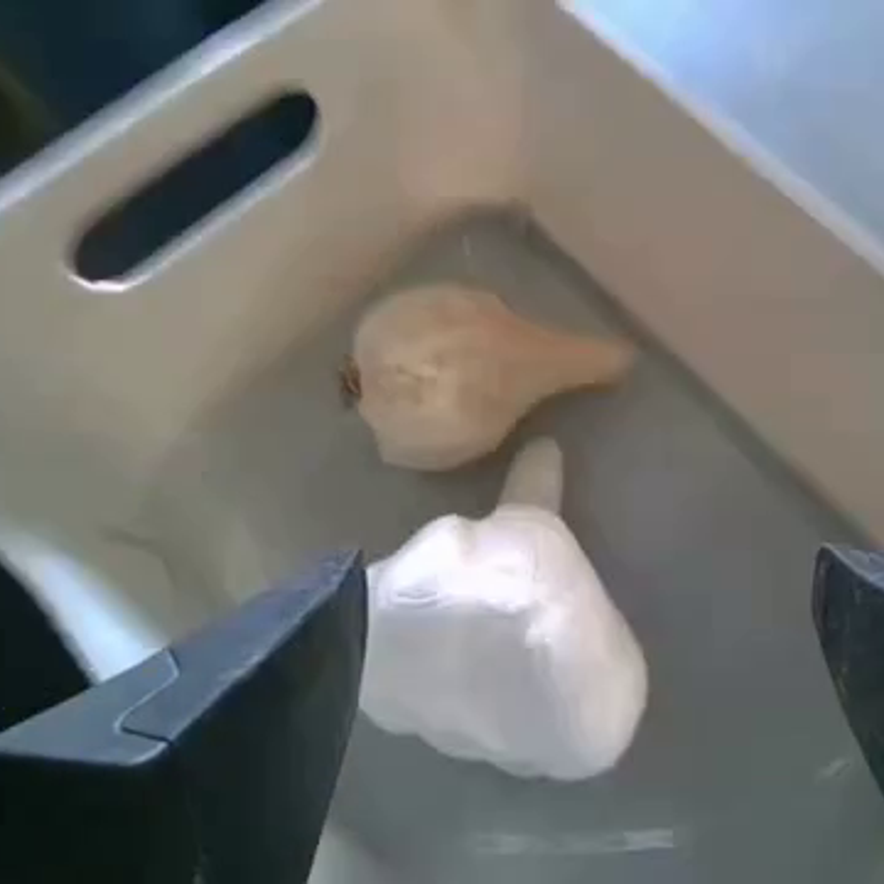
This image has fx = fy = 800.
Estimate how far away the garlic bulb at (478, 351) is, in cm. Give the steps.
Physical size ≈ 3.5 cm
Opposite edges: (440, 284), (517, 421)
Apparent size = sqrt((517 - 440)^2 + (421 - 284)^2) = 157 px
Distance = focal length * physical size / apparent size = 800 * 3.5 / 157 = 17.8 cm
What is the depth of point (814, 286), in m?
0.14
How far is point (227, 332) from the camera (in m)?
0.19
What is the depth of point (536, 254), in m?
0.21
